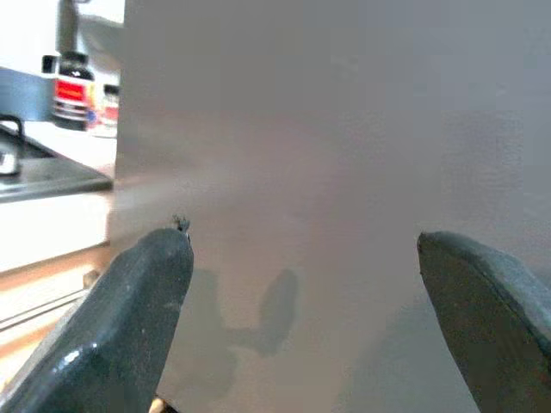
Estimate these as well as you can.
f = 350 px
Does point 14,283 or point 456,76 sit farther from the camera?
Point 14,283 is more distant.
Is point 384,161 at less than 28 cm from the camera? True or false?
true
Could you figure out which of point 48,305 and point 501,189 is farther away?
That's point 48,305.
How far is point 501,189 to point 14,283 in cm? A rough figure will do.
42 cm
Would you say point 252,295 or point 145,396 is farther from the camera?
point 252,295
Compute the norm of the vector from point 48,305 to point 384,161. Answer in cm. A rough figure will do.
38 cm
